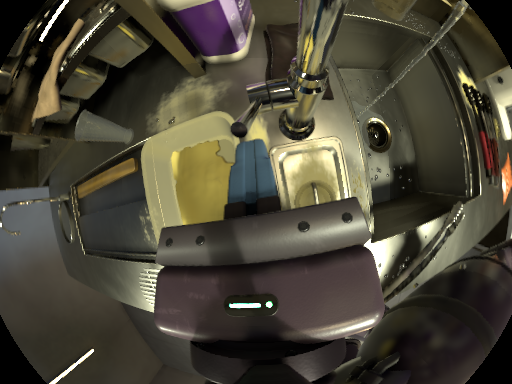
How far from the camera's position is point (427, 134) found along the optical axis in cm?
30.9

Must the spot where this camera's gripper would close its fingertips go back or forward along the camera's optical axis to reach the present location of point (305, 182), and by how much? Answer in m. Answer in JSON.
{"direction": "forward", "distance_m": 0.100}

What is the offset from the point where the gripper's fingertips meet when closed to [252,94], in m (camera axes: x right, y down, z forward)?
(-0.002, -0.054, -0.005)

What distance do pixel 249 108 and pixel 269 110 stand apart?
0.040 m

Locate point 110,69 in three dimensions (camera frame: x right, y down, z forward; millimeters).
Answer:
(-434, -366, 280)

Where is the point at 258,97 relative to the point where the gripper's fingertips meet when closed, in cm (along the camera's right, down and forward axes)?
(0.2, -5.1, -0.5)

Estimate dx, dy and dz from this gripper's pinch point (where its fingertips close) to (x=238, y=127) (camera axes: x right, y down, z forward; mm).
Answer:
(-9, -10, -42)

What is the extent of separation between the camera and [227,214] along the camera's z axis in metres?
0.080

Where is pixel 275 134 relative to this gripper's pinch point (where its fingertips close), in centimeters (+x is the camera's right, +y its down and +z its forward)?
(2.8, -5.6, 10.2)

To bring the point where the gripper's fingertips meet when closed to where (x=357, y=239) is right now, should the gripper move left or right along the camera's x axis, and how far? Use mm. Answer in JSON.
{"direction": "right", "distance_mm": 37}

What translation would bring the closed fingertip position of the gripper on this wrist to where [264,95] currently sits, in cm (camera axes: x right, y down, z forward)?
(0.7, -5.3, -0.6)

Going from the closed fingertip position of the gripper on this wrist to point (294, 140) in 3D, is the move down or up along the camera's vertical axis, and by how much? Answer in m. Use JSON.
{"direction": "up", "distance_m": 0.047}

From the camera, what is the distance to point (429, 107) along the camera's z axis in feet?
0.865

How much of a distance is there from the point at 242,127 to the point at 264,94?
0.195ft

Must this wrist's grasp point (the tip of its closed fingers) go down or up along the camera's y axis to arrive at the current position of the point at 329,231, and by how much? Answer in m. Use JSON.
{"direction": "down", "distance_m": 0.039}

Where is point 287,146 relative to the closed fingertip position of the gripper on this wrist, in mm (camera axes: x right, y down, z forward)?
(43, -37, 95)

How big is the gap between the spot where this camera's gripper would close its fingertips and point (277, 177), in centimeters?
10.6

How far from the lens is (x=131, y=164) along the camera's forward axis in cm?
29.3

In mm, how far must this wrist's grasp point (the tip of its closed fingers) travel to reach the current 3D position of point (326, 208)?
78
